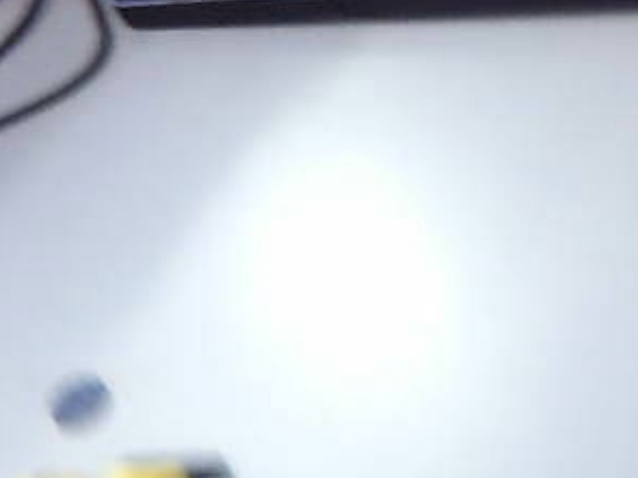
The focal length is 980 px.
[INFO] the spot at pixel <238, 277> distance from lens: 321 millimeters.
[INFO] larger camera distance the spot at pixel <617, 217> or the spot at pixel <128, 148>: The spot at pixel <128, 148>.
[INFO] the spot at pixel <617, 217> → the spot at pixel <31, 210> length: 215 millimeters.
